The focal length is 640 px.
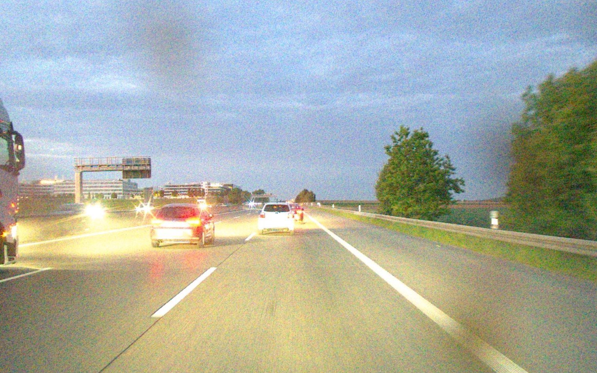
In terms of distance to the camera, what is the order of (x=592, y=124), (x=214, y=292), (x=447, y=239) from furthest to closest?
(x=447, y=239)
(x=592, y=124)
(x=214, y=292)

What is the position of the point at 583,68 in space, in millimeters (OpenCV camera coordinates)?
(9457, -3726, 21332)

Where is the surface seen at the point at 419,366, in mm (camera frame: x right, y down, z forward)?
(1151, 1630, 6051)

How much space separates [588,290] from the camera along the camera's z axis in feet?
38.0

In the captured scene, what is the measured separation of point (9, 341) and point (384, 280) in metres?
7.67

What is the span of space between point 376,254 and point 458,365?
13331 millimetres

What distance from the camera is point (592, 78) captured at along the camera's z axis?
71.6 feet

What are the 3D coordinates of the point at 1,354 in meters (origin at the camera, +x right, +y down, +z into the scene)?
(-2.98, 1.61, 6.44)

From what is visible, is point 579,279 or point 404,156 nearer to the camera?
point 579,279

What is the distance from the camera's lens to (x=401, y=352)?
668 centimetres

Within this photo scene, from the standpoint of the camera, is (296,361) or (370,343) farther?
(370,343)

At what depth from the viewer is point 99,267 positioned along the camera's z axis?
15096 mm

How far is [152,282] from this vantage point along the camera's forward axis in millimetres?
12404

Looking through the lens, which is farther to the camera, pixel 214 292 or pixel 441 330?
pixel 214 292

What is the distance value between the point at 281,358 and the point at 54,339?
8.87ft

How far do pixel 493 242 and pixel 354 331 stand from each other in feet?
44.1

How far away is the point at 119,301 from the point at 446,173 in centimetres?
4492

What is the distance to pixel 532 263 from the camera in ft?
53.3

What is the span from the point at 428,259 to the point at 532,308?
820 cm

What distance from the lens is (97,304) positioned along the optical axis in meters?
9.72

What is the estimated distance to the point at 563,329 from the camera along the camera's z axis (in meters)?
7.88

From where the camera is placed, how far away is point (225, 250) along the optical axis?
2047cm

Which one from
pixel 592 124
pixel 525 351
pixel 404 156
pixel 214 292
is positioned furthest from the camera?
pixel 404 156
